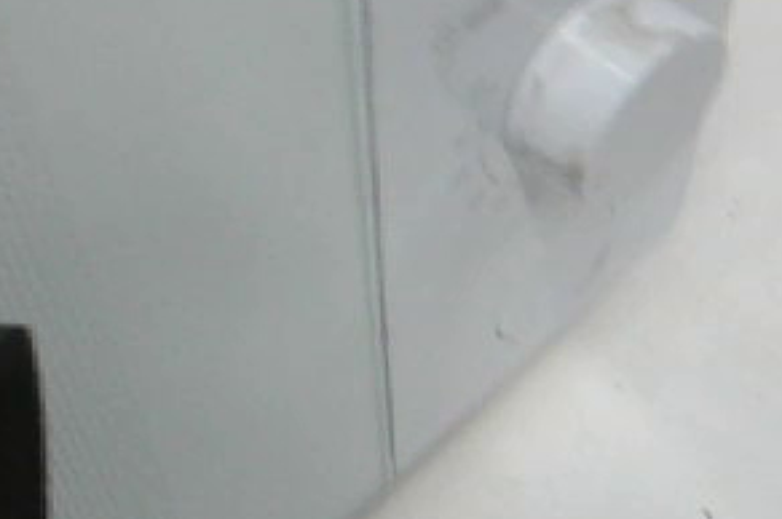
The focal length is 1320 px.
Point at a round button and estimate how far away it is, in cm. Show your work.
Location: (614, 92)
Edges: (554, 171), (680, 8)
Size in pixels = √((680 − 554)² + (171 − 8)²) = 206 px
Actual size ≈ 4.1 cm
Depth = focal length × actual size ÷ size in pixels = 1320 × 4.1 ÷ 206 = 26.3 cm
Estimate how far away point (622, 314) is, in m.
0.36
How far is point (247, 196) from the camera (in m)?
0.21
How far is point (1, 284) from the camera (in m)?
0.18
